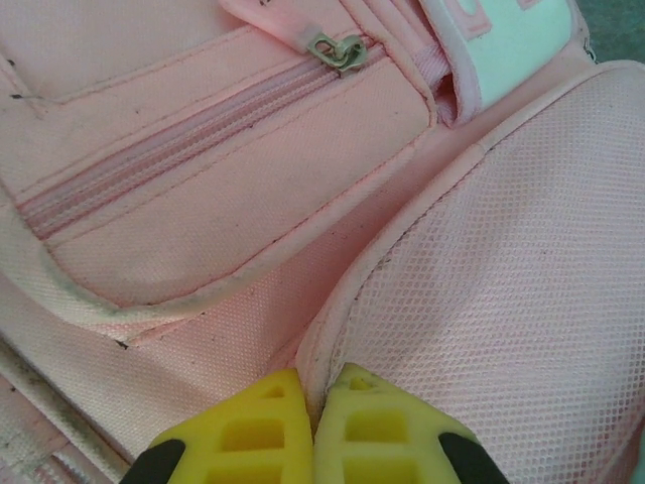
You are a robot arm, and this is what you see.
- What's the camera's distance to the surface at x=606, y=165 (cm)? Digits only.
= 13.1
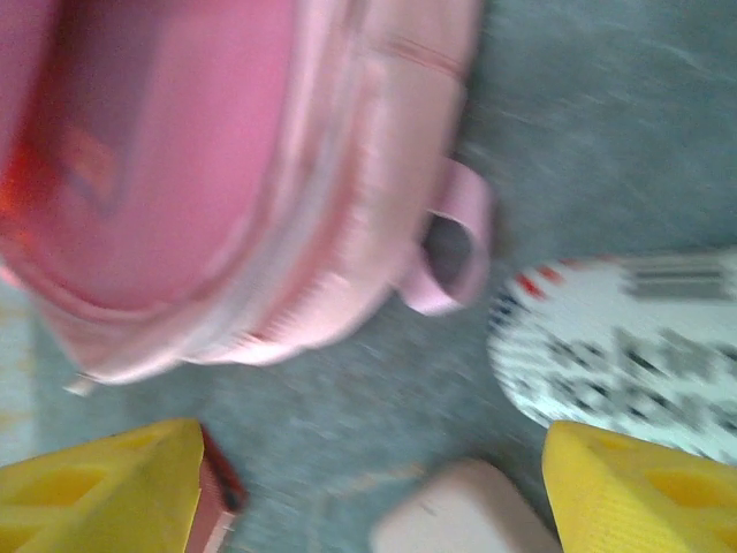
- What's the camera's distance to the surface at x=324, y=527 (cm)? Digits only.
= 25.6
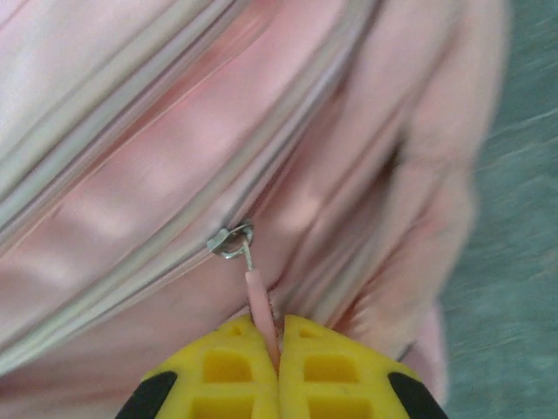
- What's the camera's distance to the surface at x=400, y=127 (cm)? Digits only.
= 11.0
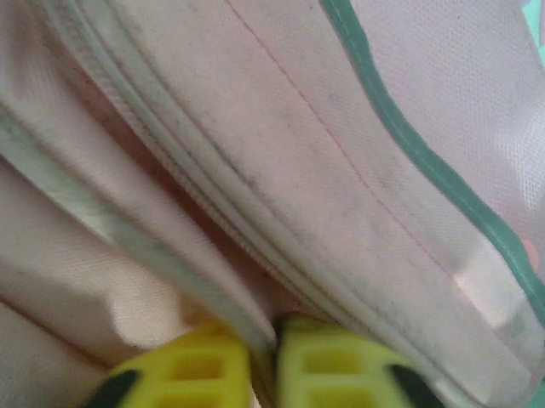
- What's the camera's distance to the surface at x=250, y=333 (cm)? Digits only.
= 7.2
